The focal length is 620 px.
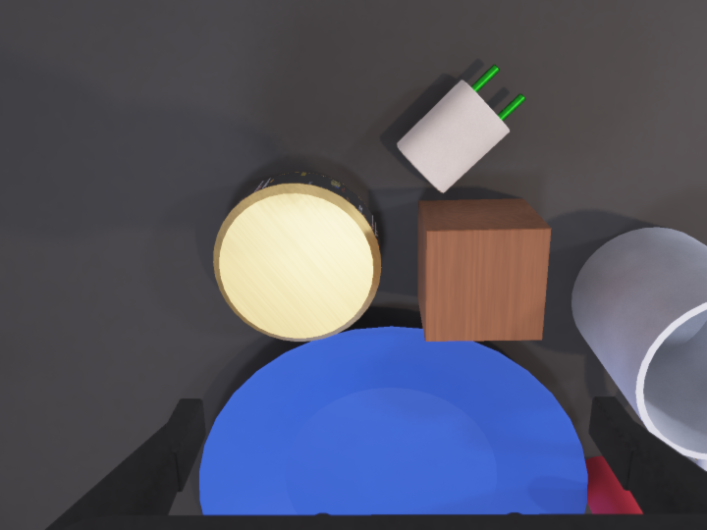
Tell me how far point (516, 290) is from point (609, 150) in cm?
9.5

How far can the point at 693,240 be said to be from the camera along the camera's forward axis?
0.315 meters

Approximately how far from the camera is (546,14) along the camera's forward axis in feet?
0.977

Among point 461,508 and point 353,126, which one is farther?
point 461,508

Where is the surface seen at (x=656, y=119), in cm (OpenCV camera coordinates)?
(15.3, -7.4, 31.3)

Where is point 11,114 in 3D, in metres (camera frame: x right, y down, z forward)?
(-0.178, -0.078, 0.322)

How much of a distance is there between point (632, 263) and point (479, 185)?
0.278 feet

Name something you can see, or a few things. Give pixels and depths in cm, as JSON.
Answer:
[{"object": "plate", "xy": [392, 434], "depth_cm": 37.7}, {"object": "cylinder", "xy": [607, 490], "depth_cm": 35.6}, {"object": "mug", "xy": [638, 317], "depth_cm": 27.2}, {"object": "charger", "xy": [456, 132], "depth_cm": 29.3}, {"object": "can", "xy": [299, 257], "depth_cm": 30.7}, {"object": "cube", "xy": [481, 270], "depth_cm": 28.4}]

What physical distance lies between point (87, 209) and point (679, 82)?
0.314 m

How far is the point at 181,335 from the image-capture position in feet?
1.192

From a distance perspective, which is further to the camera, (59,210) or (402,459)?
(402,459)

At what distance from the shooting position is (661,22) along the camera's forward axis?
297 mm

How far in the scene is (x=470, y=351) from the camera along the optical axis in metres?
0.337

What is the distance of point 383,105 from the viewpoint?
31.5cm

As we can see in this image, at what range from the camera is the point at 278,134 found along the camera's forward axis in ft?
1.055

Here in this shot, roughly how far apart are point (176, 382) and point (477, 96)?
238 millimetres

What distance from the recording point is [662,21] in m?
0.297
